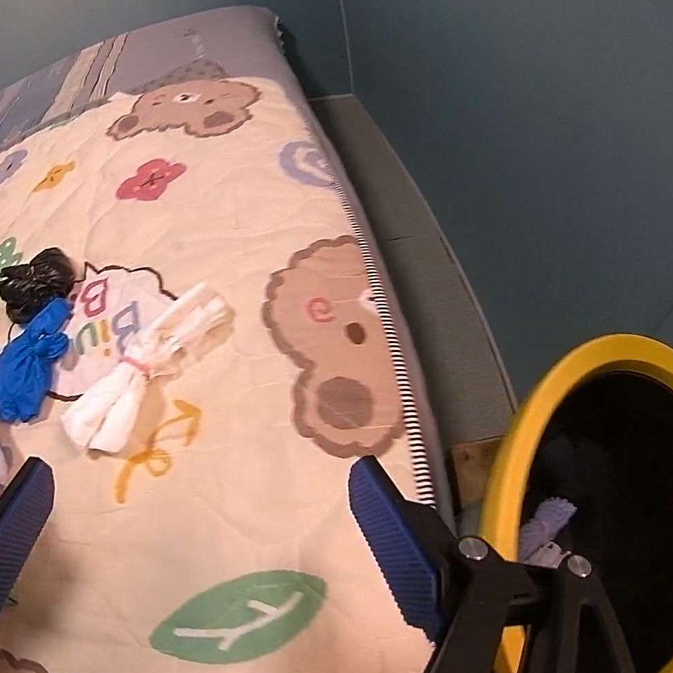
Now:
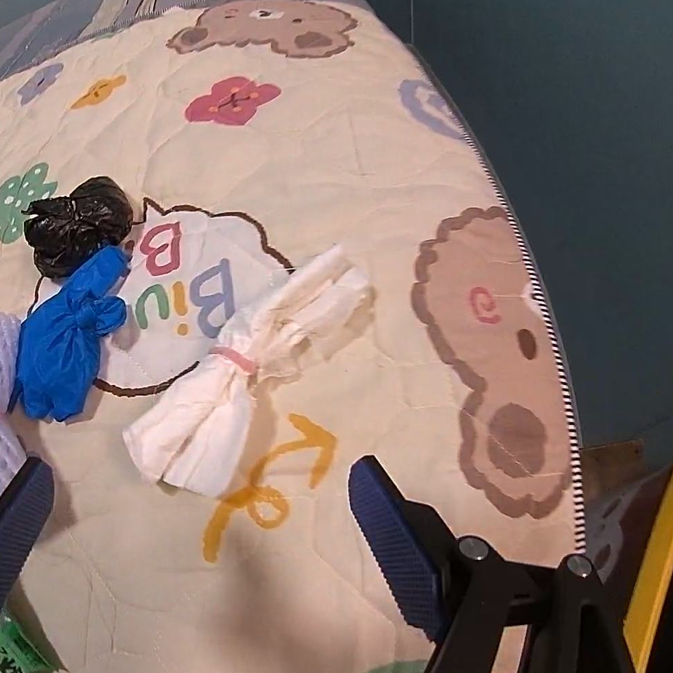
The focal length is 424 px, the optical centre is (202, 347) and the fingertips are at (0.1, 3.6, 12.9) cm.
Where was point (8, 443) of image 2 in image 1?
out of view
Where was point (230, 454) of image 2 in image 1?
[127, 423]
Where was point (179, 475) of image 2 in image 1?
[96, 442]
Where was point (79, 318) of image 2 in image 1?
[37, 348]
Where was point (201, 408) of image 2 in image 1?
[109, 396]
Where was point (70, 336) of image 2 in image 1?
[30, 360]
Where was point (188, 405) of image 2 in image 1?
[101, 394]
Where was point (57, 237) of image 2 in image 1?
[21, 292]
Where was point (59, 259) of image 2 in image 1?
[23, 309]
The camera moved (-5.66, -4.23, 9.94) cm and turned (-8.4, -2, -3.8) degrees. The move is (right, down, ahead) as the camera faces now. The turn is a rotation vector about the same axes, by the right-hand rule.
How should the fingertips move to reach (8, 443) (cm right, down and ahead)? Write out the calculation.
Same point in image 1: out of view, so can't triangulate
Estimated depth ≈ 22.3 cm
Right of the camera ≈ -11.3 cm
Down from the camera ≈ 5.6 cm
From the fingertips = (right, down, depth) - fingertips = (-11.3, 5.6, 22.3) - (0.1, 3.6, 12.9) = (-11.4, 2.0, 9.4) cm
If I closed now, would that point be between the fingertips? no
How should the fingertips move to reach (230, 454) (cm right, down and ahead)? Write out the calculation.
Same point in image 1: (127, 423)
Lens distortion: small
Without the rotation = (127, 423) rotated by (8.4, 2, 3.8) degrees = (140, 355)
Parallax in y = 355 - 454 = -99 px
Pixels from centre = 355 - 347 = 8 px
Depth = (focal length × move down - pixels from centre × move ahead) / parallax = (424 × (-4.23) - 8 × 9.94) / (-99) = (-1793.52 - 79.52) / (-99) = -1873.04 / (-99) = 18.9 cm
Right of the camera = (x - centre x) × depth / focal length = (230 - 202) × 18.9 / 424 = 1.2 cm
Down from the camera = (y - centre y) × depth / focal length = (454 - 347) × 18.9 / 424 = 4.8 cm
From the fingertips = (right, down, depth) - fingertips = (1.2, 4.8, 18.9) - (0.1, 3.6, 12.9) = (1.1, 1.2, 6.0) cm
If I closed now, would that point be between the fingertips? no
